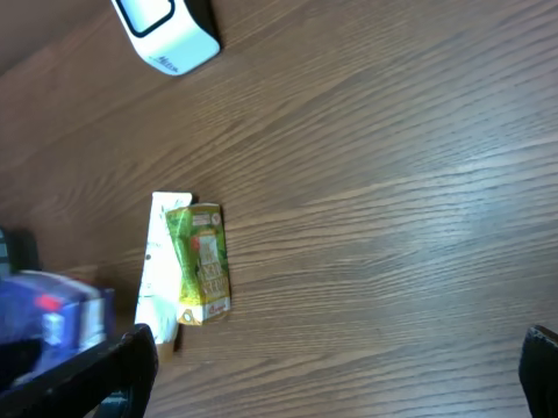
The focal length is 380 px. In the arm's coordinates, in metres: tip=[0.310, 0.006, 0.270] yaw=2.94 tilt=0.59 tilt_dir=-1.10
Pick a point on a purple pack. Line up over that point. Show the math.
Purple pack: at (56, 309)
Spot straight below the gripper: (452, 250)
Offset right in the image ≈ -0.407 m
Offset up in the image ≈ -0.073 m
Image right, in the arm's axes = (cos(yaw), sin(yaw)) = (cos(2.94), sin(2.94)) = (-0.980, 0.200)
Image up, in the arm's axes = (-sin(yaw), cos(yaw)) = (-0.200, -0.980)
Move = offset right · image right + offset up · image up = -0.407 · (-0.980, 0.200) + (-0.073) · (-0.200, -0.980) = (0.413, -0.010) m
Target = tip + move = (0.310, 0.006) + (0.413, -0.010) = (0.723, -0.004) m
Distance to move = √(0.413² + (-0.010)²) = 0.413 m
Already lined up (within 0.02 m)? 0.413 ≥ 0.02, so no
